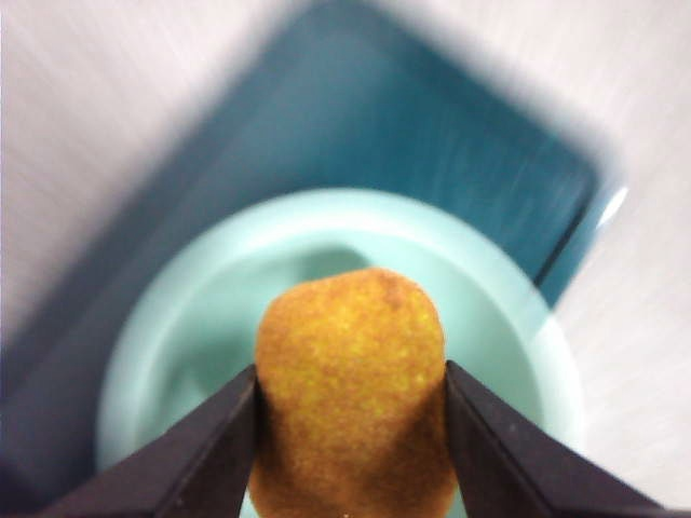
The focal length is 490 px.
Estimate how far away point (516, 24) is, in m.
0.23
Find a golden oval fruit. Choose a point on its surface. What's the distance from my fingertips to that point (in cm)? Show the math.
Where the fingertips would meet: at (357, 377), depth ~ 12.3 cm
Golden oval fruit: at (352, 400), depth ~ 10.1 cm
Ahead = object depth - fingertip depth = 10.1 - 12.3 = -2.2 cm
Right of the fingertips ~ -0.1 cm
Down from the fingertips ~ -0.1 cm
Straight-line distance = sqrt(ahead**2 + right**2 + down**2) = sqrt((-2.2)**2 + (-0.1)**2 + (-0.1)**2) = 2.2 cm
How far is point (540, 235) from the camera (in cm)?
20.7
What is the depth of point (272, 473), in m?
0.10
